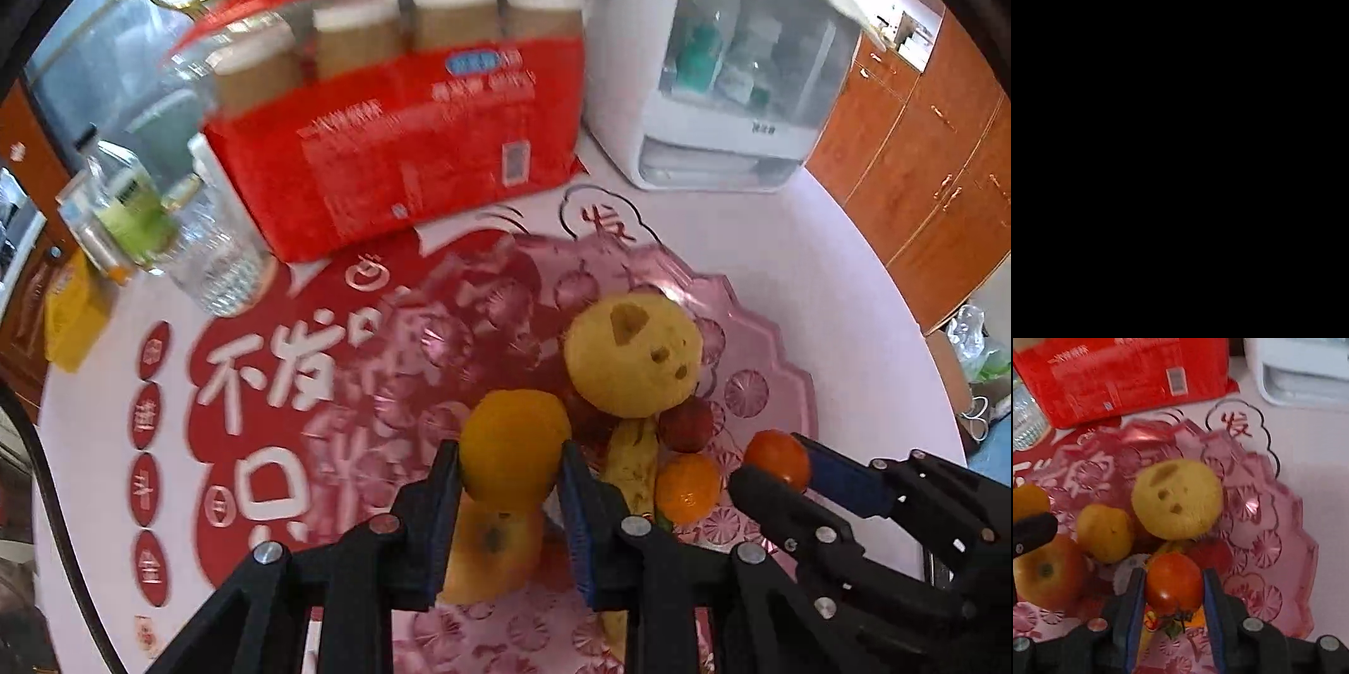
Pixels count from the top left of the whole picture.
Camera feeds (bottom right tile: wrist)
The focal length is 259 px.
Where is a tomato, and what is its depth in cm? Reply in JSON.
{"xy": [1173, 583], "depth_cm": 10.9}
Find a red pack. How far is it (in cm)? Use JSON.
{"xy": [1131, 370], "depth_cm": 28.9}
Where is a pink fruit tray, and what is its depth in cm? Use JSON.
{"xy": [1274, 552], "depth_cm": 17.7}
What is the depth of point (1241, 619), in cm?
8.5
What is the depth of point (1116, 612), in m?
0.088
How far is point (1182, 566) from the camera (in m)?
0.114
